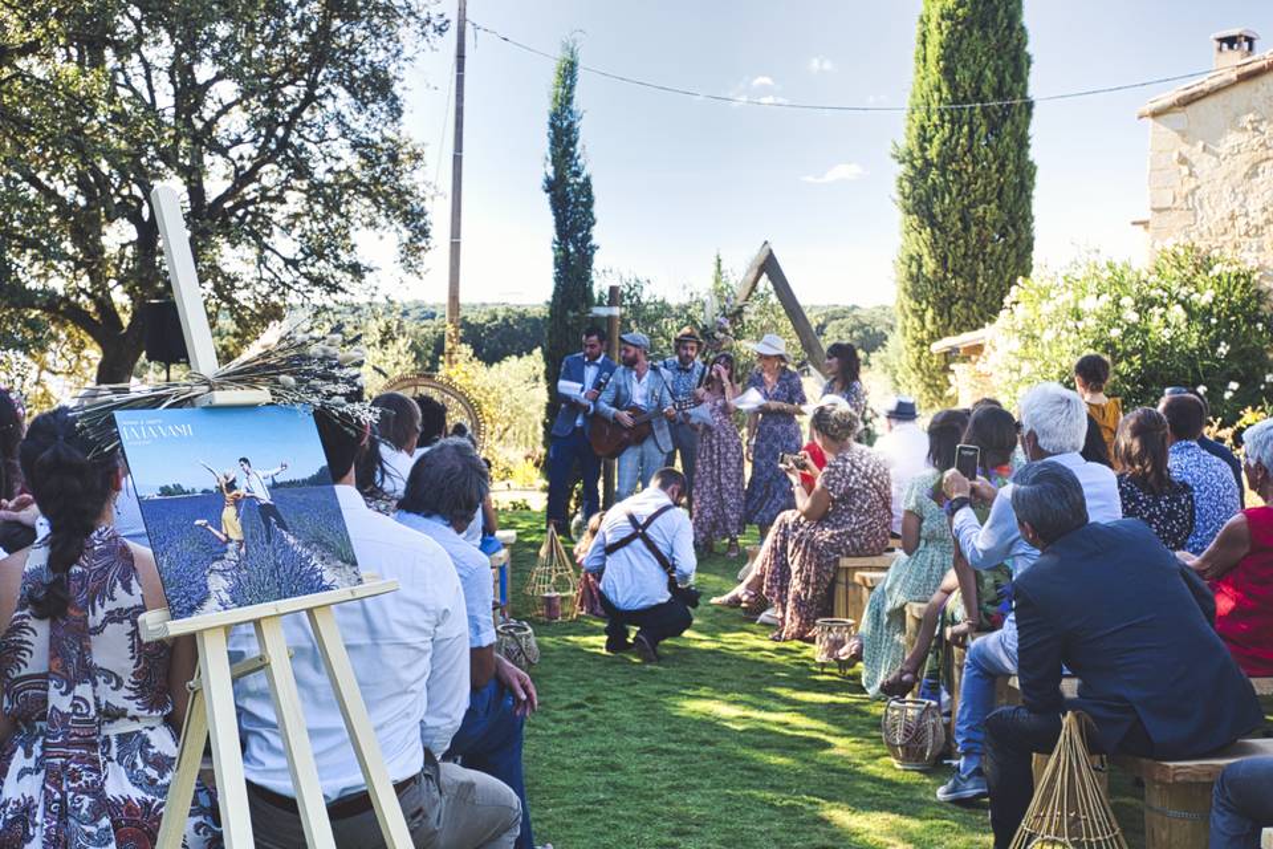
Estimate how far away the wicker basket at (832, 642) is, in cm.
674.2
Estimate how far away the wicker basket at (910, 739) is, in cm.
519.1
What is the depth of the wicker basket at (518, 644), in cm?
612.5
